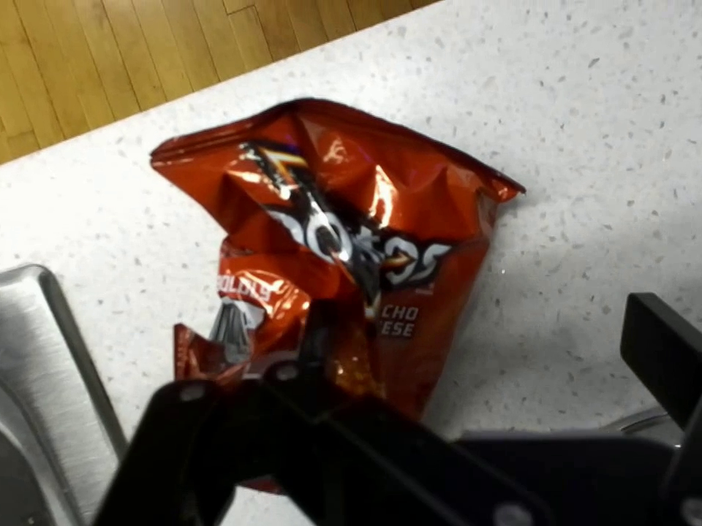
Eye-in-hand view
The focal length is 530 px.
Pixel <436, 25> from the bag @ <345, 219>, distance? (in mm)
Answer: 91 millimetres.
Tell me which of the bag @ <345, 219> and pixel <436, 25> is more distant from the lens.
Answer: Pixel <436, 25>.
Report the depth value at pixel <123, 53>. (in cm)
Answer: 111.9 centimetres.
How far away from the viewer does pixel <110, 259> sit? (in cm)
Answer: 22.7 centimetres.
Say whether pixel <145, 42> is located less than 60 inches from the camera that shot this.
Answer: Yep.
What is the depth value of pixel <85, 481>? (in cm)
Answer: 24.0 centimetres.
